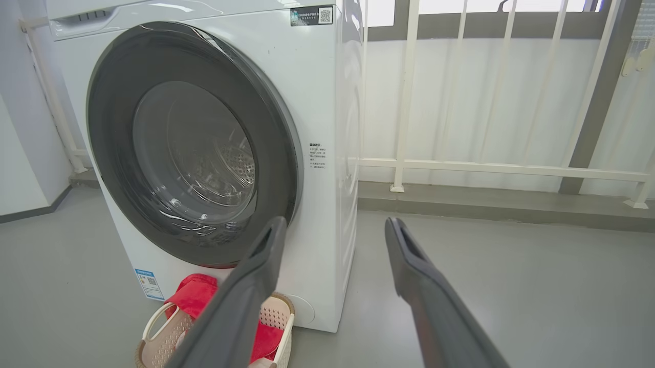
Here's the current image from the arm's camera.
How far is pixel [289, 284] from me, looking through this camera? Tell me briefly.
That's 61 centimetres.
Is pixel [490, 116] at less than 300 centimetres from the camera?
yes
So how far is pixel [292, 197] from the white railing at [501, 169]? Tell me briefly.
They're about 127 centimetres apart.
